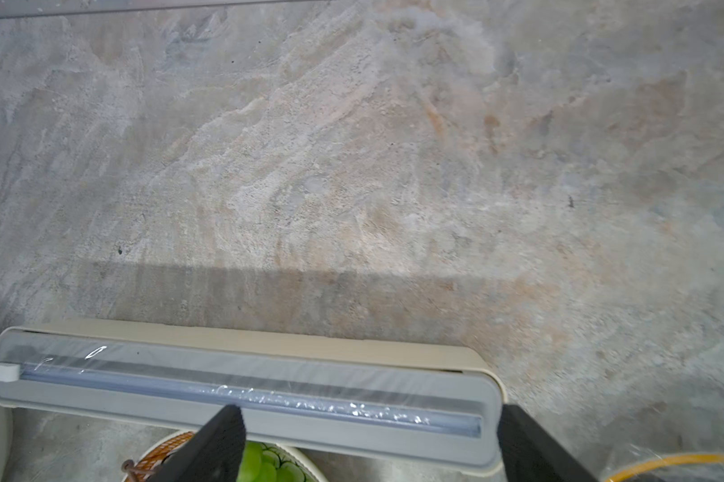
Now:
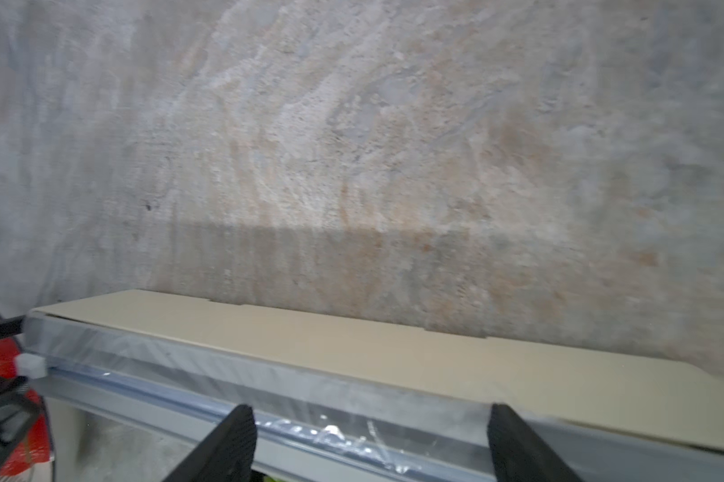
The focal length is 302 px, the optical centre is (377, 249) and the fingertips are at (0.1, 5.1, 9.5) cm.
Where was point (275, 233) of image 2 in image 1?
[227, 272]
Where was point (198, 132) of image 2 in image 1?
[172, 198]
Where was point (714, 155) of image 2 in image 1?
[472, 232]
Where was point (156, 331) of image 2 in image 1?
[131, 337]
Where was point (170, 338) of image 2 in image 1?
[143, 341]
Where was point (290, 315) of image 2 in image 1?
[233, 331]
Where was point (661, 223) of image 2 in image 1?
[453, 267]
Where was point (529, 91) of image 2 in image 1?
[387, 193]
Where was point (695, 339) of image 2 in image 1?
[474, 331]
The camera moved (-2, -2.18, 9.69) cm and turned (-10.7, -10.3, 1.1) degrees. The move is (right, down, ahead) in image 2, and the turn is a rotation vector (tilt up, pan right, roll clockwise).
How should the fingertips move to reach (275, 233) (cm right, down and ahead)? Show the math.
Match in image 1: (227, 272)
Lens distortion: small, but non-square pixels can throw off triangulation
Depth ≈ 19.4 cm
Right of the camera = (x - centre x) * depth / focal length = (275 - 377) * 19.4 / 302 = -6.6 cm
Down from the camera = (y - centre y) * depth / focal length = (233 - 249) * 19.4 / 302 = -1.0 cm
Offset = (right, down, depth) - fingertips = (-6.6, -1.0, 19.4) - (0.1, 5.1, 9.5) = (-6.7, -6.1, 9.9) cm
Would the fingertips close on that exact spot? no
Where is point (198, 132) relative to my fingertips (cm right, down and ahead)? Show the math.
Match in image 1: (172, 198)
Lens distortion: small
With the camera's turn undone = (172, 198) rotated by (10.7, 10.3, -1.1) degrees = (235, 149)
Disparity in x = 235 - 198 = 37 px
Pixels from centre = 235 - 377 = -142 px
Depth = (focal length * move right - pixels from centre * move ahead) / disparity = (302 * (-2) - (-142) * 9.69) / 37 = (-604 - (-1375.98)) / 37 = 771.98 / 37 = 20.9 cm
Right of the camera ≈ -12.4 cm
Down from the camera ≈ -7.6 cm
Offset = (right, down, depth) - fingertips = (-12.4, -7.6, 20.9) - (0.1, 5.1, 9.5) = (-12.5, -12.7, 11.4) cm
Would the fingertips close on that exact spot? no
